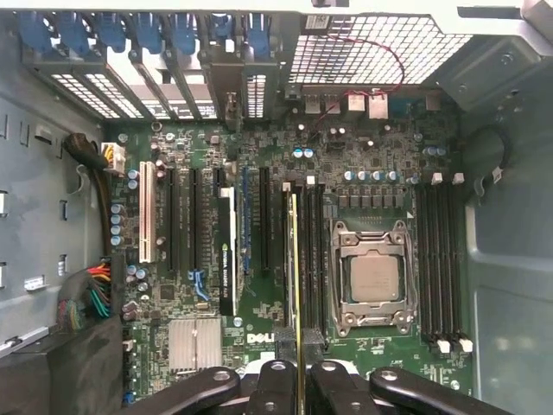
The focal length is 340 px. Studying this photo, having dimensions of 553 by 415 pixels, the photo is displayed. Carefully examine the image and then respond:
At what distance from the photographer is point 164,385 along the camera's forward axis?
294 millimetres

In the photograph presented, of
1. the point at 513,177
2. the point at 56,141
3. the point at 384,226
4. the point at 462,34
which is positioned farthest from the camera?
the point at 384,226

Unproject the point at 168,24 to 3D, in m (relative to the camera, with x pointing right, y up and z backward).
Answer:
(-0.057, 0.102, -0.183)

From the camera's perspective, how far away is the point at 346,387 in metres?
0.098

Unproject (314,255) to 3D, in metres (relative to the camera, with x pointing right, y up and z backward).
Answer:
(0.036, -0.038, -0.307)

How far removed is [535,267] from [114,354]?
12.37 inches

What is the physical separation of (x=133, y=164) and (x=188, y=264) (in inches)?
3.97

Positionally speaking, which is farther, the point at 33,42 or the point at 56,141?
the point at 56,141

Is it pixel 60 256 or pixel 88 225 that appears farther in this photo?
pixel 88 225

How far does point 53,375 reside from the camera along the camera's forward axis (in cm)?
18.4

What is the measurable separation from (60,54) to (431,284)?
330 mm

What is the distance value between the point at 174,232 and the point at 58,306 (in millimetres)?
102

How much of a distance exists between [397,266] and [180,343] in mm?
199

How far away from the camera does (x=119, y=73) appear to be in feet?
0.704

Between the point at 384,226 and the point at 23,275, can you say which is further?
the point at 384,226

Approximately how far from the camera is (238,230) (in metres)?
0.243

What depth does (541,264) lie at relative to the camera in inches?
9.33

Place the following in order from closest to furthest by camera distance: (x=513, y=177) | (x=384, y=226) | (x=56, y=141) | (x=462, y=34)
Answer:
(x=462, y=34), (x=56, y=141), (x=513, y=177), (x=384, y=226)

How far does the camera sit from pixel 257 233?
30.6 cm

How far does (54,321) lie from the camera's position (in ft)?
0.737

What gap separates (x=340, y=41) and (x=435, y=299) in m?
0.234

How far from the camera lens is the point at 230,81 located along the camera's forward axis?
0.226 m

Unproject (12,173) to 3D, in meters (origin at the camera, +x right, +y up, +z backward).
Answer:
(-0.147, 0.022, -0.190)
